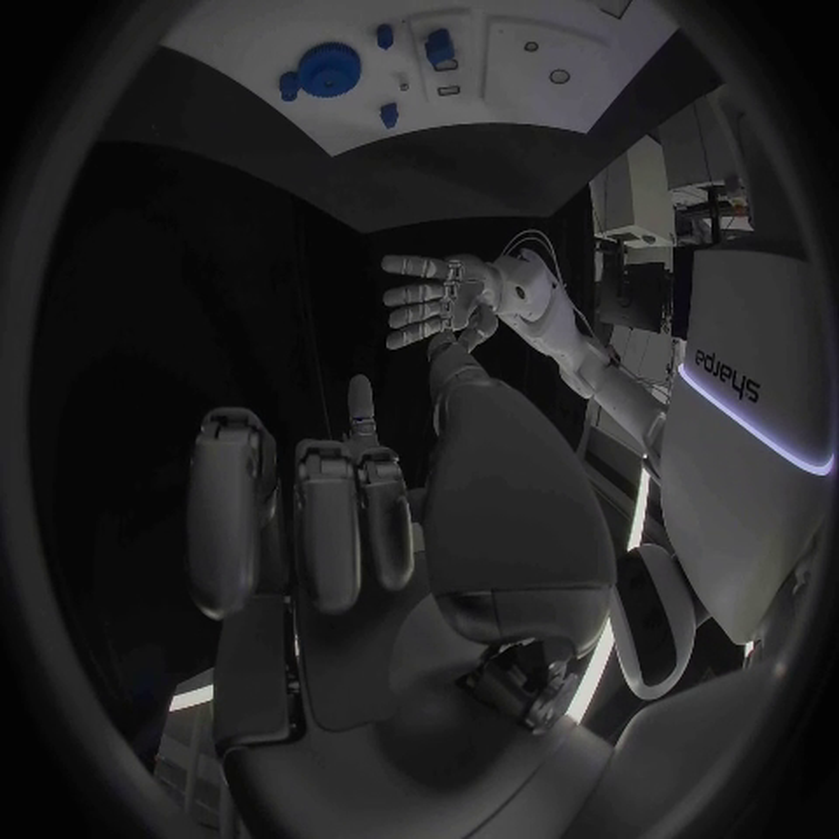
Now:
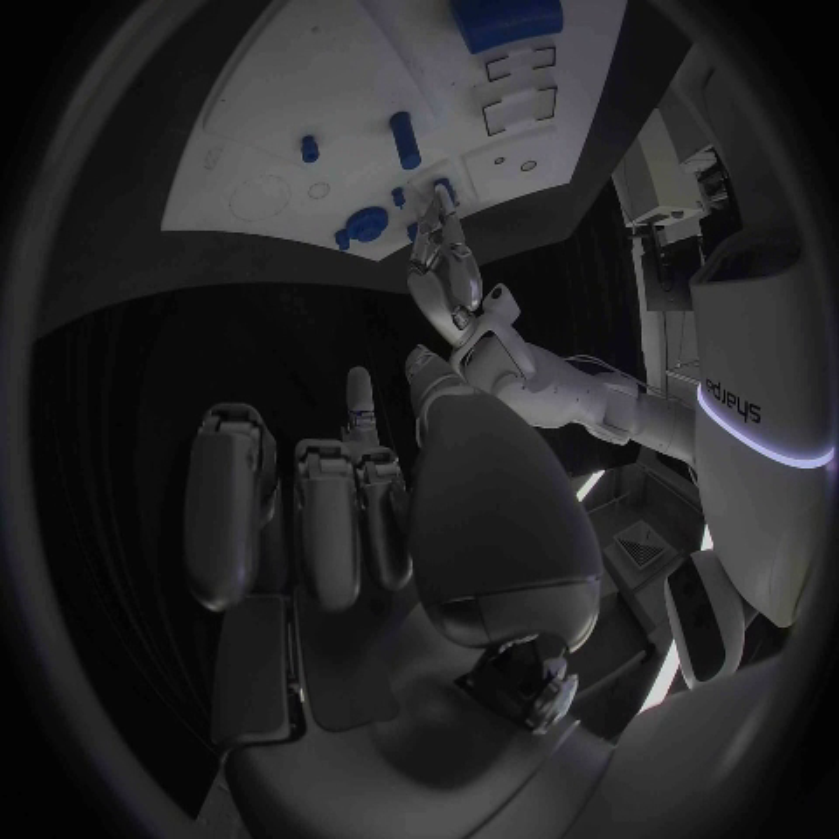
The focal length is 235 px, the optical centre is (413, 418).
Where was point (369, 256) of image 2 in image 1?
[322, 141]
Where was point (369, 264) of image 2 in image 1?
[320, 158]
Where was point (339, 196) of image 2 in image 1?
[303, 4]
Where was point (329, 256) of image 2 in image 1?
[267, 119]
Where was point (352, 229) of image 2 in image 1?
[306, 71]
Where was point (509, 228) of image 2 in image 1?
[497, 170]
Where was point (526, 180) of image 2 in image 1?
[548, 99]
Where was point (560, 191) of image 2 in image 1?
[568, 143]
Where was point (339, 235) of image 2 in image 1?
[286, 78]
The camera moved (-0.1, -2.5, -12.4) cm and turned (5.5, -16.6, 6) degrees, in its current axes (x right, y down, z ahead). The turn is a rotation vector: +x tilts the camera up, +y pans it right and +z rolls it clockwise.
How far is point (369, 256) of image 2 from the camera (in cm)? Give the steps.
Same point in image 1: (322, 141)
Lens distortion: too large to triangulate
Depth by eye ~ 41.8 cm
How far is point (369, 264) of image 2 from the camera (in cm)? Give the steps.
Same point in image 1: (320, 158)
Lens distortion: too large to triangulate
Depth by eye ~ 46.6 cm
